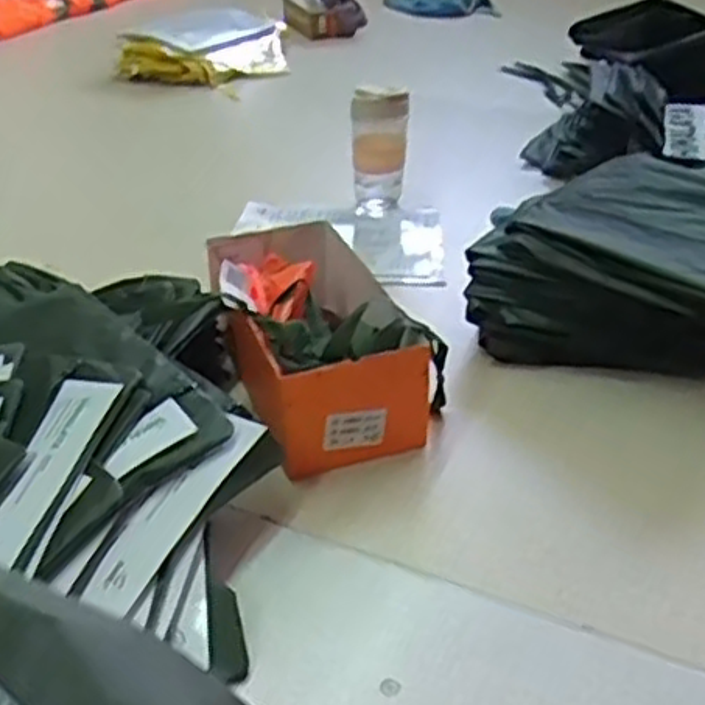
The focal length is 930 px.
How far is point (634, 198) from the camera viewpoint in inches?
43.03

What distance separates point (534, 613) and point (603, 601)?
5.9cm

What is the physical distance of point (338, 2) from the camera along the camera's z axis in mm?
2142

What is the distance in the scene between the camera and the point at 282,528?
2.694 feet

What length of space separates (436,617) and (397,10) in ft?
5.982

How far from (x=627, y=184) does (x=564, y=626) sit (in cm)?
57.3

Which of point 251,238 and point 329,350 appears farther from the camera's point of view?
point 251,238

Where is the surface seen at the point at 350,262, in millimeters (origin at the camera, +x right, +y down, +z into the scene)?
(-2, -98, 1004)

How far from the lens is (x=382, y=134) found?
52.29 inches

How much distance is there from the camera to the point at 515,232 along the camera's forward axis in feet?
3.515

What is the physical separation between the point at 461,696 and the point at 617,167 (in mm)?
707

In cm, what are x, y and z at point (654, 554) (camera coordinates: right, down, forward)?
(26.8, 17.9, 83.3)

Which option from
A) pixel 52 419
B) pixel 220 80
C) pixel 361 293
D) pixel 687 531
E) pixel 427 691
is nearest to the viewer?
pixel 427 691

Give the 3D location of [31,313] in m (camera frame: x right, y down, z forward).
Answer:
(-0.323, -0.039, 0.922)

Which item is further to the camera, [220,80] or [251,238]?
[220,80]

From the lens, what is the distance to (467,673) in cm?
68.3

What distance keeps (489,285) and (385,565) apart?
398 millimetres

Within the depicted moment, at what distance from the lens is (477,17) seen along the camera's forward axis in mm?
2173

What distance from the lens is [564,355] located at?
1.044 m

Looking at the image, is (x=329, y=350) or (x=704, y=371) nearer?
(x=329, y=350)

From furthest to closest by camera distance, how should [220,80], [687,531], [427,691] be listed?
[220,80] → [687,531] → [427,691]

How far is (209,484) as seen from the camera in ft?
2.525

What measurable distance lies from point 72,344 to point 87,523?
23.0cm
